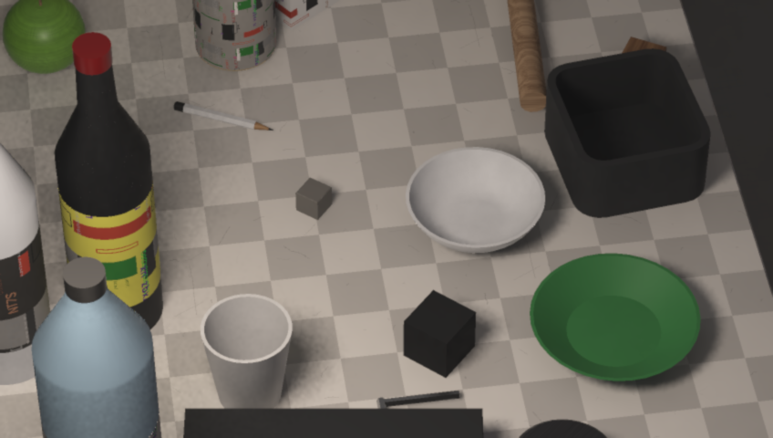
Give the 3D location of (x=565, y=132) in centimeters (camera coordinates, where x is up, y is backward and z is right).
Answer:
(7.4, -254.2, 15.4)

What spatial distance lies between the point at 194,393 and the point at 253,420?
0.282ft

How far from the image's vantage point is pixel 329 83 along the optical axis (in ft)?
8.75

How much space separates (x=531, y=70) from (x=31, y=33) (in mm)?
447

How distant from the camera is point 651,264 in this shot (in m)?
2.48

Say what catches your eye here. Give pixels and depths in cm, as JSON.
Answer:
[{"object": "pencil", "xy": [219, 116], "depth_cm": 262.8}, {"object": "bin", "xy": [626, 132], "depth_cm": 261.9}]

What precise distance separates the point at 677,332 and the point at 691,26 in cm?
123.4

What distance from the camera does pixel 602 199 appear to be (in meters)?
2.54

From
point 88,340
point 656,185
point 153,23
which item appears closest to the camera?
point 88,340

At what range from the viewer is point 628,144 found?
2609 mm

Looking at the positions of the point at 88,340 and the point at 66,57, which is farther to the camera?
the point at 66,57

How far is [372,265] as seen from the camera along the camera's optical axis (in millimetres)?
2514

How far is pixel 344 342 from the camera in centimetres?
245.4

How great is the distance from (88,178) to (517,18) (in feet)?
1.75

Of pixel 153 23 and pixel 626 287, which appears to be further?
pixel 153 23

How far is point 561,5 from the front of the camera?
2.74 m

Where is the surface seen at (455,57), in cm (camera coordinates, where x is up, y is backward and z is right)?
(14.7, -269.1, 6.3)

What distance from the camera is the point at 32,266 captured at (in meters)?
2.35
